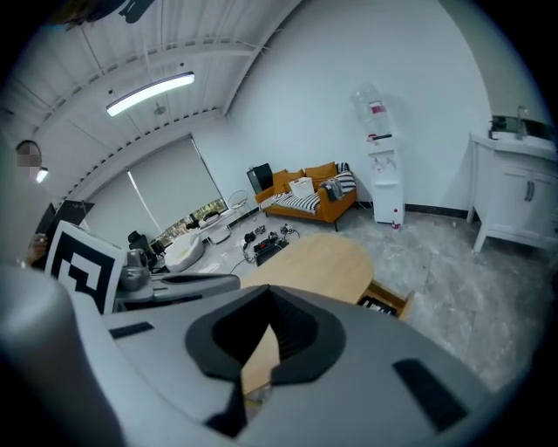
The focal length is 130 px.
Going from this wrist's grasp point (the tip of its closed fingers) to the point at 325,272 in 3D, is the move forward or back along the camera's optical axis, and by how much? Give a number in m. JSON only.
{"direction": "forward", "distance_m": 0.403}

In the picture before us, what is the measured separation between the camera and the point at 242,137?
9.081 feet

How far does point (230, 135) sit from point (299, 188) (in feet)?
8.194

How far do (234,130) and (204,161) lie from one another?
1.078m

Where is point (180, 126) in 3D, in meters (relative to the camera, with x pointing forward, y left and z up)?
(2.189, 2.063, 2.205)

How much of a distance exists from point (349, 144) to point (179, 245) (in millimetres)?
3359

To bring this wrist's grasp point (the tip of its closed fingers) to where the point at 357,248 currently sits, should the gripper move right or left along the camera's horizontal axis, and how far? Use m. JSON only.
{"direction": "right", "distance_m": 0.399}

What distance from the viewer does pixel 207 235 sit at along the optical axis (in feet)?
9.008

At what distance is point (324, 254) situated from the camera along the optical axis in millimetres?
604

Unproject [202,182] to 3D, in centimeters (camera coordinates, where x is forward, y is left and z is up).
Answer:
(293.2, 169.6, 104.0)

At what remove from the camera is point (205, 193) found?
9.888 ft

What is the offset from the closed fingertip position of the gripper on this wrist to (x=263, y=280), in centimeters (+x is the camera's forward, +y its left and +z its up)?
(50.6, 3.5, -21.9)

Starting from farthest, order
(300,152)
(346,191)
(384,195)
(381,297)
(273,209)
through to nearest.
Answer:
(273,209) → (300,152) → (346,191) → (384,195) → (381,297)

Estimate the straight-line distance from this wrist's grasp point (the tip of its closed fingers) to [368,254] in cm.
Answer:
56.7

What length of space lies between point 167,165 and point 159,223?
1.364 meters

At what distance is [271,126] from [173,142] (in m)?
2.354

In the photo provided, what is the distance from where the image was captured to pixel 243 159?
10.121ft

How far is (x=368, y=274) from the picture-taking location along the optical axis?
0.411 metres

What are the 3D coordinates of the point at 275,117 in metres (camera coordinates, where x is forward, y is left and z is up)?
(1.799, -0.045, 1.736)

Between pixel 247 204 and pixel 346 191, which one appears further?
pixel 247 204

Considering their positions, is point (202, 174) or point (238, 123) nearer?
point (238, 123)

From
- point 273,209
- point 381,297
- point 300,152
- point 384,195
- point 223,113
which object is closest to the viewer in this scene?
point 381,297

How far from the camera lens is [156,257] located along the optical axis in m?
2.398

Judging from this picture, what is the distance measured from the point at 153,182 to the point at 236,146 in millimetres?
2162

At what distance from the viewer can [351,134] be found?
1181 millimetres

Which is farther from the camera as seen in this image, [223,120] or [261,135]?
[223,120]

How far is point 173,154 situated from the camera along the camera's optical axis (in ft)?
8.067
